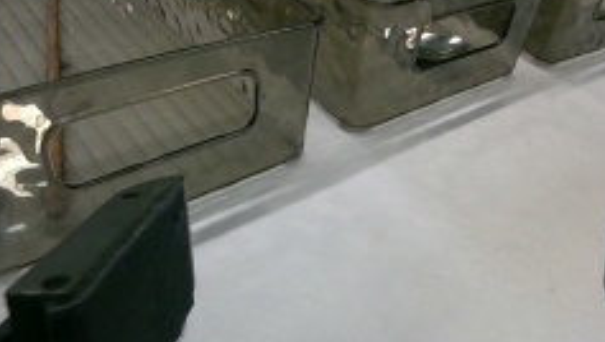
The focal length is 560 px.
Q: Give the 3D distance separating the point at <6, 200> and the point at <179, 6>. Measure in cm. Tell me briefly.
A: It's about 18.5 cm.
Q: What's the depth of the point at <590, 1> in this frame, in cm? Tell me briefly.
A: 35.7 cm or so.
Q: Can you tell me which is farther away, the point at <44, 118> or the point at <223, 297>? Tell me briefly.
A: That's the point at <223, 297>.
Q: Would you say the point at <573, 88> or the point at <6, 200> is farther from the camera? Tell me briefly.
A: the point at <573, 88>
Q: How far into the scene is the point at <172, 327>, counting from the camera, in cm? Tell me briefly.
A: Approximately 9.3 cm.
